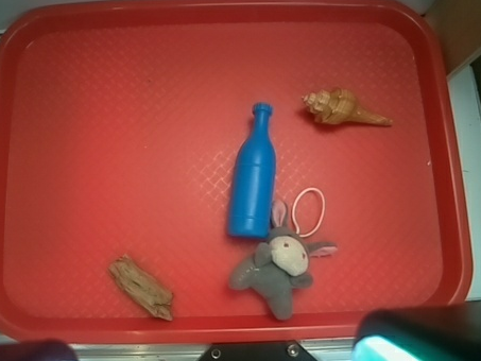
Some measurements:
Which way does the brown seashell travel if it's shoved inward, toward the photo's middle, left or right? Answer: left
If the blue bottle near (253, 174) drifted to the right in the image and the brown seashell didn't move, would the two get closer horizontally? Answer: yes
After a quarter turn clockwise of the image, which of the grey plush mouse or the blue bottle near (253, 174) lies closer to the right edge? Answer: the blue bottle
